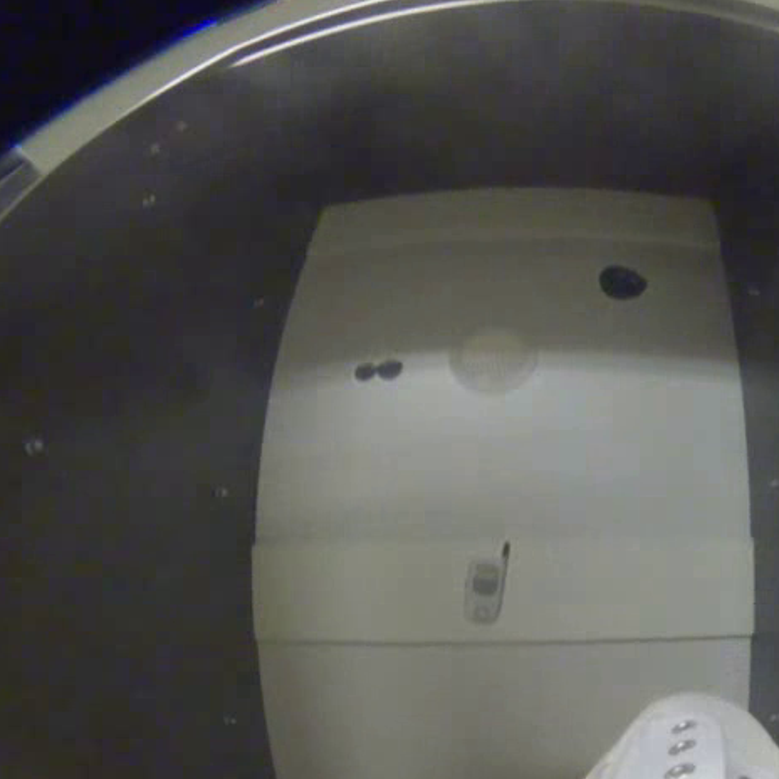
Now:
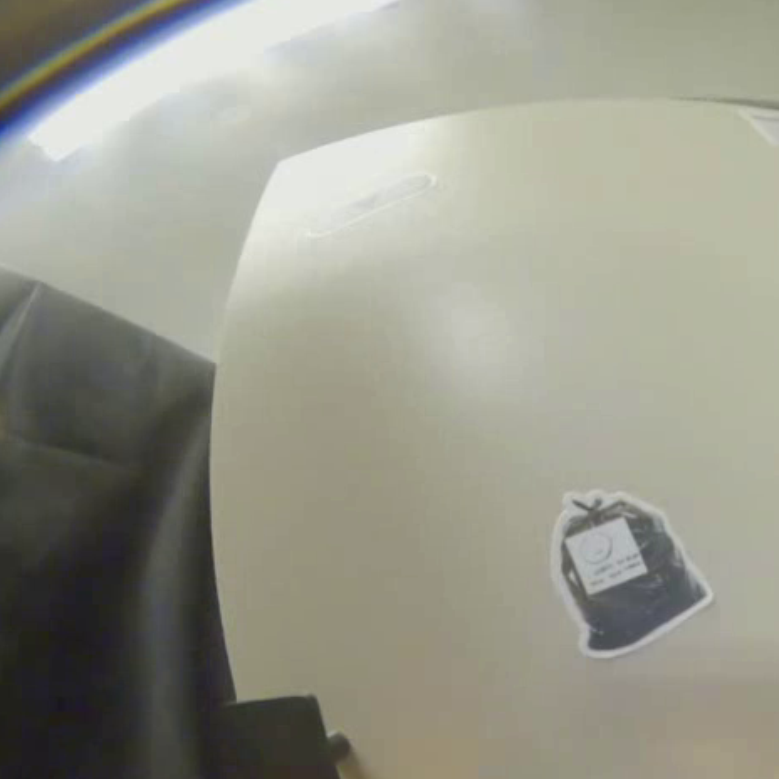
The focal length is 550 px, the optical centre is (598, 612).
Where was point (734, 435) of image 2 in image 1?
out of view
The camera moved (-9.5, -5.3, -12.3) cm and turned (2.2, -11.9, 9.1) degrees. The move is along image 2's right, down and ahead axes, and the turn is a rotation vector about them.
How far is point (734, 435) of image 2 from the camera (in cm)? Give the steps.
Match in image 1: out of view, so can't triangulate
Depth by eye ≈ 14.1 cm
